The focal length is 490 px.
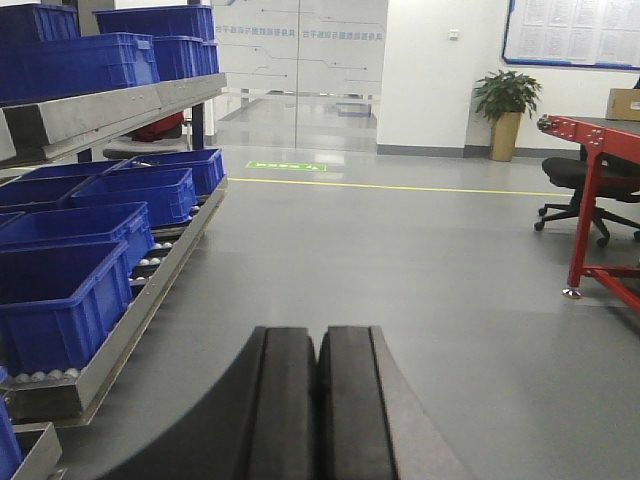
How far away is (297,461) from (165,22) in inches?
88.26

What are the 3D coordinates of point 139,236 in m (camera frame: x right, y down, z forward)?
(-0.545, 0.059, 1.582)

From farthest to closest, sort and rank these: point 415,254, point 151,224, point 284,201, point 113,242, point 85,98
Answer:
point 284,201
point 415,254
point 151,224
point 113,242
point 85,98

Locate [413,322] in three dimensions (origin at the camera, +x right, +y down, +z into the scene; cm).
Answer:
(41.4, 41.4, 195.5)

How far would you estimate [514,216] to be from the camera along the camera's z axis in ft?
11.084

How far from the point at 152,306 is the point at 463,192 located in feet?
10.243

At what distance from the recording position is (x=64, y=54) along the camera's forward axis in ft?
4.532

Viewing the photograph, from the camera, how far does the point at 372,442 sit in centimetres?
7.9

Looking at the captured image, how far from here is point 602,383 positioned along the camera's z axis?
1629 millimetres

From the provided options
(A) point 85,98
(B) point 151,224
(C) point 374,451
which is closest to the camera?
(C) point 374,451

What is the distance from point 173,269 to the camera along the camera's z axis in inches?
62.88

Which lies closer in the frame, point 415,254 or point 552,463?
point 552,463

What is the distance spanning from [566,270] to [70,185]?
2.392m

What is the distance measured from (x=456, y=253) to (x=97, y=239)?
76.14 inches

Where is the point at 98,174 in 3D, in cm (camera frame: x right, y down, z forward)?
(-94.2, -19.6, 220.6)

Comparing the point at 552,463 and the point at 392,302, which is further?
the point at 392,302

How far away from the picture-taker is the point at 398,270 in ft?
8.024

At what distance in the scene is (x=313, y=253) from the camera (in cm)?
261.1

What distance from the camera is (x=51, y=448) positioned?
848 mm

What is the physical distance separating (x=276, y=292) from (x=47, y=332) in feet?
4.110

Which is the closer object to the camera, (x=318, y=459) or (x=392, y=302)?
(x=318, y=459)

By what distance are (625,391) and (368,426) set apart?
1.884m

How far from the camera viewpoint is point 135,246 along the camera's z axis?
60.66 inches
